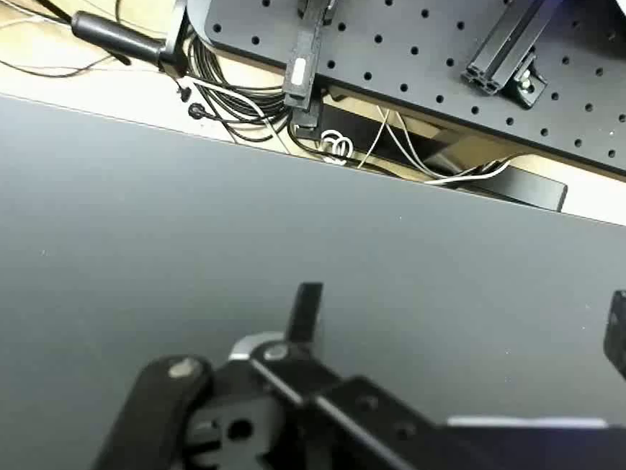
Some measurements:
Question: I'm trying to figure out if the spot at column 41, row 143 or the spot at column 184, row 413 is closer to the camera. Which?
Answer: the spot at column 184, row 413

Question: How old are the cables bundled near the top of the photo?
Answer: The photo can't show how old the cables are.

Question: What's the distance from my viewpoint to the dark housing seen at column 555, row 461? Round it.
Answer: 8 centimetres

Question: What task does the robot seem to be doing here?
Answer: No clear task; the gripper is over an empty surface

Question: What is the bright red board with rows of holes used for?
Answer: The board with holes is dark grey, not red

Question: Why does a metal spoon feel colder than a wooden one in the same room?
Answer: Metal conducts heat away from your hand faster than wood does.

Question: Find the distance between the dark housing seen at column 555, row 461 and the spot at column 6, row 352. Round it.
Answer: 47 centimetres

